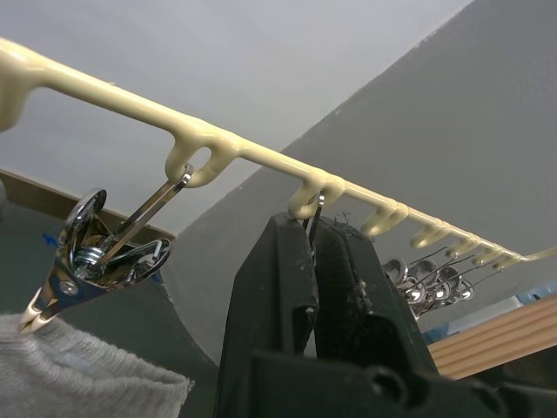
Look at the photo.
the point at (226, 353) distance from lens: 63 millimeters.
the point at (512, 313) minus the point at (22, 51) depth: 305 millimeters.
the point at (174, 185) distance to camera: 102 millimeters.
the point at (4, 93) depth estimate: 63 millimeters.
depth reading for the point at (318, 195): 97 millimeters.
distance camera to the point at (277, 221): 86 millimeters.
straight-line distance the point at (226, 353) to the point at (174, 185): 56 millimeters.
